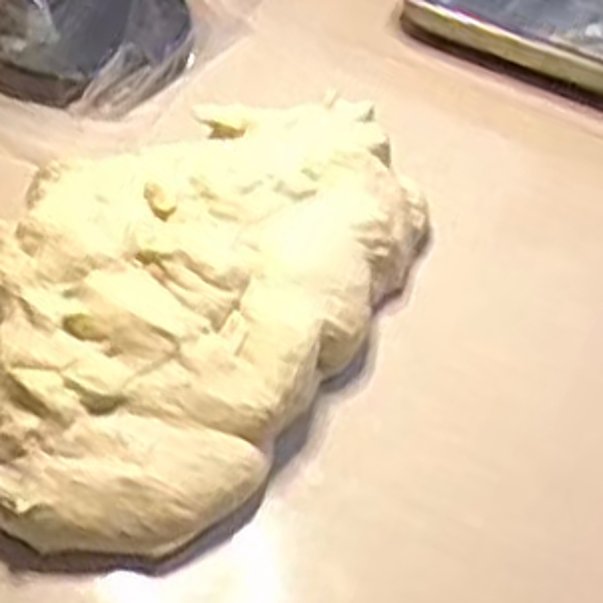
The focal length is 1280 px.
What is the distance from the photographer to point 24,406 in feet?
2.163

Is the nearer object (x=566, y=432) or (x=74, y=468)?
(x=74, y=468)

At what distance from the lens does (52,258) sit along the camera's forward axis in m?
0.710

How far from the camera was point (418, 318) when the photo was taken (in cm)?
81.7

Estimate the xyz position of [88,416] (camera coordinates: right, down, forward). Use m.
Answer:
(-0.111, 0.060, 0.665)

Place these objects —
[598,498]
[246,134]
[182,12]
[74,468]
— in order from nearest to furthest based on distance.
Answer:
[74,468]
[598,498]
[246,134]
[182,12]

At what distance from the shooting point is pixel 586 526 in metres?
0.718

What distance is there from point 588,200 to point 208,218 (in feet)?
0.971

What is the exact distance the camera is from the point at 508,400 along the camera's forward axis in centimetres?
77.6

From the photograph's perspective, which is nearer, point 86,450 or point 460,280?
point 86,450

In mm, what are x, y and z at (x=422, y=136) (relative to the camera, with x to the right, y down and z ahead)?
(86, -118, 920)

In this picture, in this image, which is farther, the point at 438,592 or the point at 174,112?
the point at 174,112

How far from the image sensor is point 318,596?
650 millimetres

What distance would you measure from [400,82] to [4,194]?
32.2 cm

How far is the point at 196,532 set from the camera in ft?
2.155

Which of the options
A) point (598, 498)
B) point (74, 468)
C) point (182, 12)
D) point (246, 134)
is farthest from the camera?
point (182, 12)

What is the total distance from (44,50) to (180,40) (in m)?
0.104

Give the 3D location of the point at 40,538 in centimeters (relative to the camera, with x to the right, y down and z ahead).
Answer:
(-13.0, 11.8, 63.9)

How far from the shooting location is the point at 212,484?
0.660 meters

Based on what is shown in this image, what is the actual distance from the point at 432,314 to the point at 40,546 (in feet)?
0.992

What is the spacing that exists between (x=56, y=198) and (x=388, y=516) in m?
0.259

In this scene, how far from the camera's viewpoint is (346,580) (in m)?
0.663

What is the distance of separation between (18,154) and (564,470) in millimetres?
408
